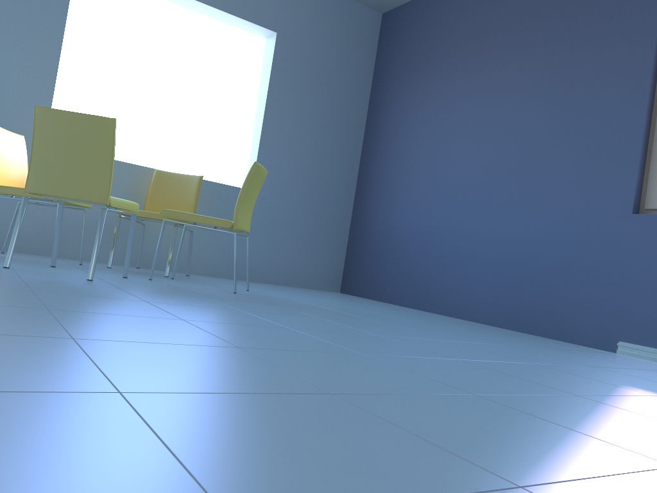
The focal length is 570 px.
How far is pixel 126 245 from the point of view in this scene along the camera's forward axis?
3964 mm

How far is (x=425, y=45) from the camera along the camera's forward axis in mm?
4489

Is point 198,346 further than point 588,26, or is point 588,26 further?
point 588,26

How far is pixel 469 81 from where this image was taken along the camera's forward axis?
4022 mm

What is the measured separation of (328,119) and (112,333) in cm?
383

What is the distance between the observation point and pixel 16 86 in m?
3.55

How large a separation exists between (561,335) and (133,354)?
105 inches

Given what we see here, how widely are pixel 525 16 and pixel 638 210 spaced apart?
5.03 feet

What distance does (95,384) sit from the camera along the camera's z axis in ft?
2.63

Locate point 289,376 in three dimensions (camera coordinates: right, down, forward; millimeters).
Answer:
(-72, 242, 1059)

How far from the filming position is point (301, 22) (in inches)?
182

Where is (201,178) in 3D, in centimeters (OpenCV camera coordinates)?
(-87, -47, 391)

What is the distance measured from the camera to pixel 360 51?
495cm

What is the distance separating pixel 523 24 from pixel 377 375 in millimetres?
3222

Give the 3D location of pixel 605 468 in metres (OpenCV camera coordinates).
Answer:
(0.37, 0.30, 0.77)

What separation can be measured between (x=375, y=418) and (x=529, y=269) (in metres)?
2.76

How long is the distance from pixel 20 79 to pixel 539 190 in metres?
3.27

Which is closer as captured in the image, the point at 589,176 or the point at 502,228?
the point at 589,176

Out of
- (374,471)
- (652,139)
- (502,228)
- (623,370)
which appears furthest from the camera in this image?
(502,228)

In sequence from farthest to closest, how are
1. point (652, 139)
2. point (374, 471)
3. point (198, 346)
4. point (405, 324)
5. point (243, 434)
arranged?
point (652, 139) > point (405, 324) > point (198, 346) > point (243, 434) > point (374, 471)

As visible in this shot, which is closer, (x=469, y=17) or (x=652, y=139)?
(x=652, y=139)

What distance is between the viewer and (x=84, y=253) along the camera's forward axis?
3819 millimetres

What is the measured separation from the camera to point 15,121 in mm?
3558
